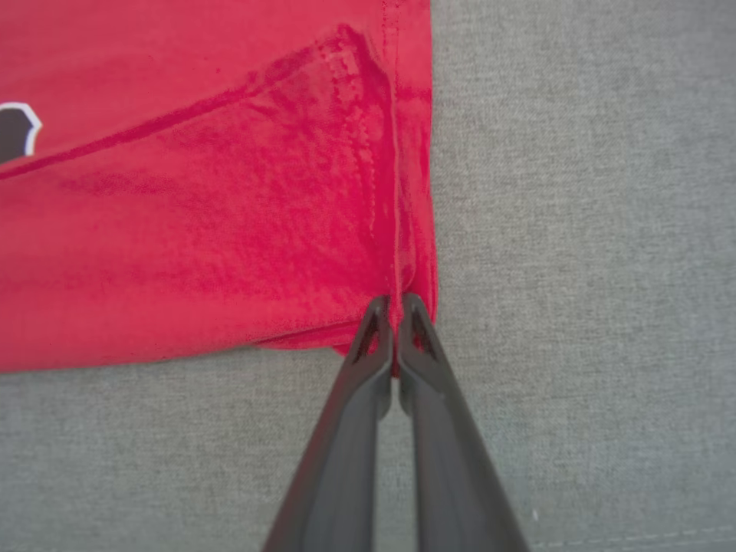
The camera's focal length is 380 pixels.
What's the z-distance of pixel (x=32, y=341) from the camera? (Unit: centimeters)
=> 13.1 cm
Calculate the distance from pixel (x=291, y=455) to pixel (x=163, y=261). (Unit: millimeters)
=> 79 mm
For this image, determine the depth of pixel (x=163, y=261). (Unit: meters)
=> 0.132 m
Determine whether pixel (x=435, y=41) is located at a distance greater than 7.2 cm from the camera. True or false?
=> true
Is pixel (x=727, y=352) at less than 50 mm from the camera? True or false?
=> false
